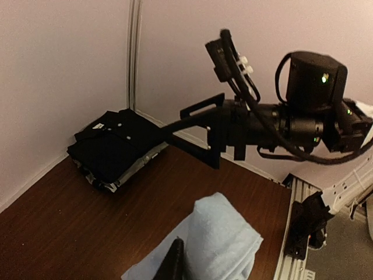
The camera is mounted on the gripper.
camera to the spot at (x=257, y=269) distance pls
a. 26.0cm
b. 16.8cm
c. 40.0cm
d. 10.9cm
c. 40.0cm
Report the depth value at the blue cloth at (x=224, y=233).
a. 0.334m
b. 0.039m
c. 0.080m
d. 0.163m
c. 0.080m
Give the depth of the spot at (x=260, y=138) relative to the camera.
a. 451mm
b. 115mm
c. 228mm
c. 228mm
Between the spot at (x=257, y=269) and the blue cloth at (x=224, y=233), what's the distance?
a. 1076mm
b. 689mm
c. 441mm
c. 441mm
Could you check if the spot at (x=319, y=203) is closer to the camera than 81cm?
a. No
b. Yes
b. Yes
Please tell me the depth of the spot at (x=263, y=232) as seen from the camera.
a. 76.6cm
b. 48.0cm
b. 48.0cm
